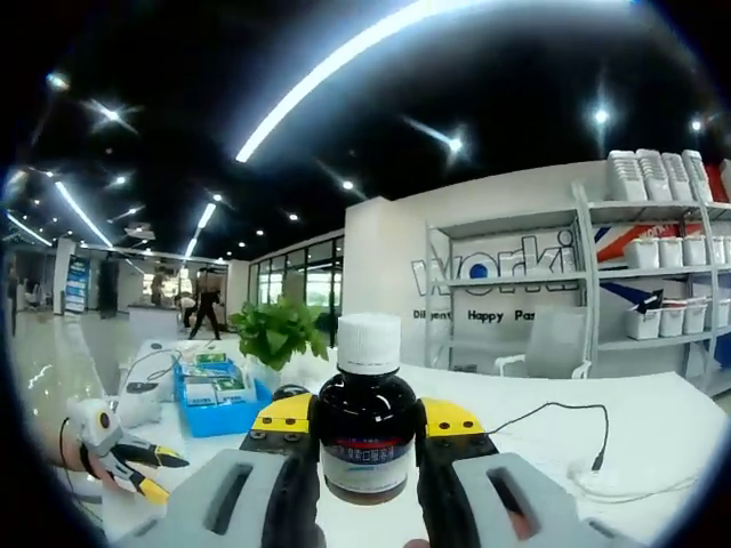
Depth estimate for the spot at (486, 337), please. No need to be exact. Approx. 237 cm.
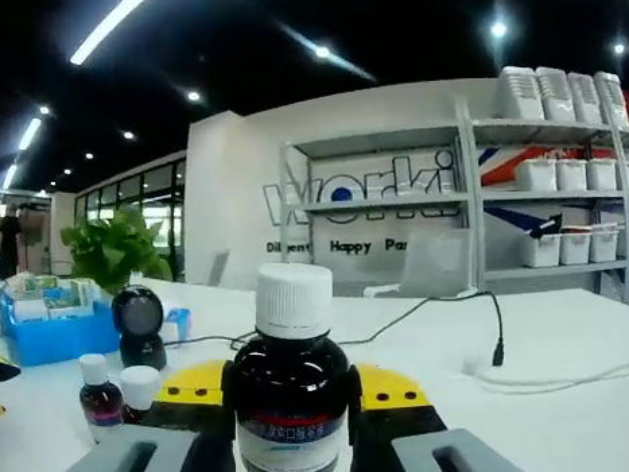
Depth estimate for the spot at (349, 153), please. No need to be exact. Approx. 265 cm.
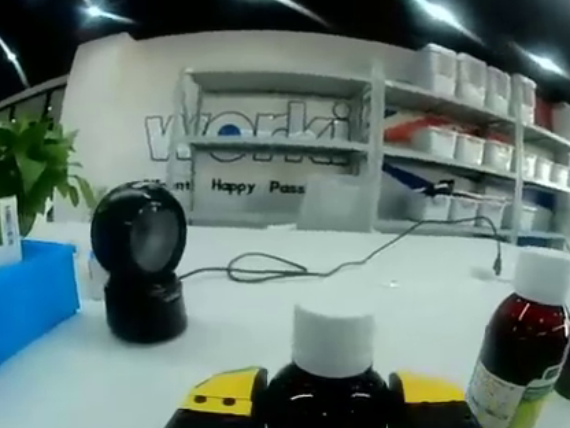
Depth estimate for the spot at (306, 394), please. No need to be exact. Approx. 7 cm.
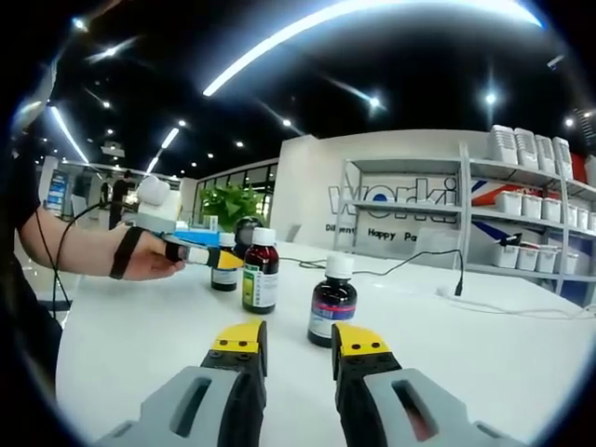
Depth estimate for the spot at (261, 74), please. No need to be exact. Approx. 191 cm.
